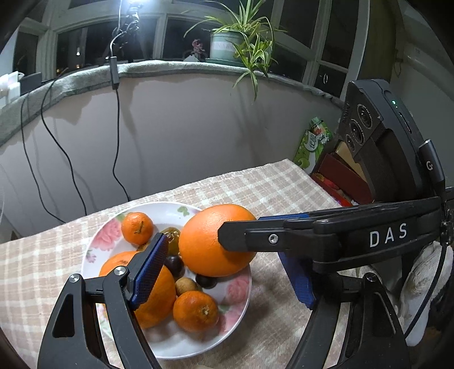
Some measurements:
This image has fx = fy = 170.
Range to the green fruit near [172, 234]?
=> That's 18.1 centimetres.
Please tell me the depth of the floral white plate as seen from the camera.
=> It's 14.9 centimetres away.
